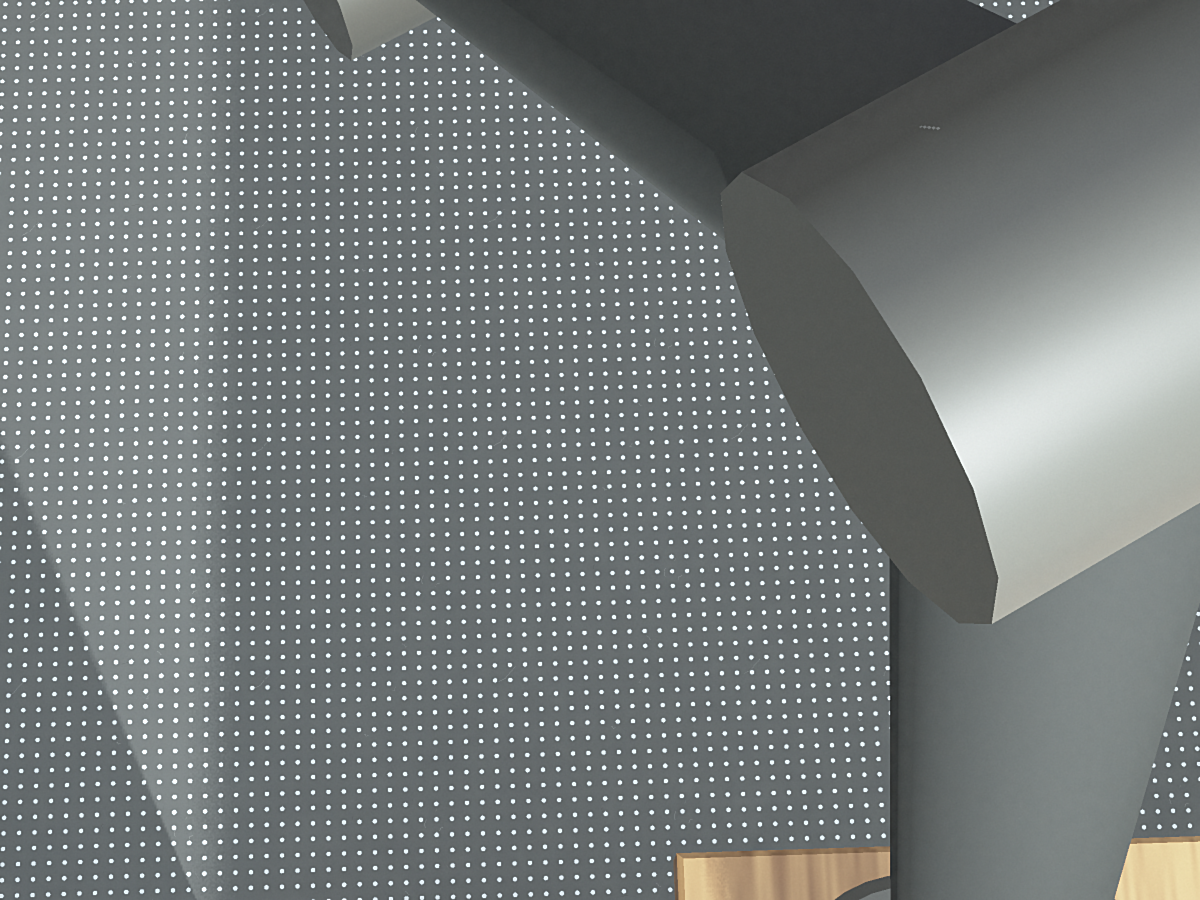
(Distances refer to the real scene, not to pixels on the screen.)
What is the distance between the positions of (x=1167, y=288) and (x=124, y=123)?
1565mm

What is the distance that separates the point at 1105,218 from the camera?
247mm

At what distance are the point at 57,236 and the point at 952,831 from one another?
1.41 m

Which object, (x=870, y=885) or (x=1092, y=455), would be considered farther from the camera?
(x=870, y=885)

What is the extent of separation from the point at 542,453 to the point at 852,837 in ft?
1.15

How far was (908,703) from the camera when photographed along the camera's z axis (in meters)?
0.37

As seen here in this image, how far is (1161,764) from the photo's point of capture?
5.300 ft

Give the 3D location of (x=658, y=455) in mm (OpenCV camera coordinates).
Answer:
(42, 4, 1672)

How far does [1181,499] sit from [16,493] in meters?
1.48

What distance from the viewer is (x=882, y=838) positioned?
159.9cm

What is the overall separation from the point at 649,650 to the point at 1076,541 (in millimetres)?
1382

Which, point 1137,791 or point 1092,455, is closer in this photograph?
point 1092,455

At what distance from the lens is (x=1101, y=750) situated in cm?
36.0

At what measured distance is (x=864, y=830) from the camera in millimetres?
1601

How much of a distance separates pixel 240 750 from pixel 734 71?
1351mm

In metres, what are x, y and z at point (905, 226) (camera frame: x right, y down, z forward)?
(0.033, -0.024, 0.247)

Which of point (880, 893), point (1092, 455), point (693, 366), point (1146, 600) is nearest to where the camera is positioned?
point (1092, 455)

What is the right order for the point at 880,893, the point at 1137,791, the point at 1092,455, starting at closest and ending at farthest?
the point at 1092,455, the point at 1137,791, the point at 880,893

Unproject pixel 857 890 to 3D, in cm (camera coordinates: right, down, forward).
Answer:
(7.8, 13.3, 69.7)

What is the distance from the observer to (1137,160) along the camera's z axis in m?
0.25

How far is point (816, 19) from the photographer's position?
1.007ft

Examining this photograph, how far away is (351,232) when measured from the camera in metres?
1.72
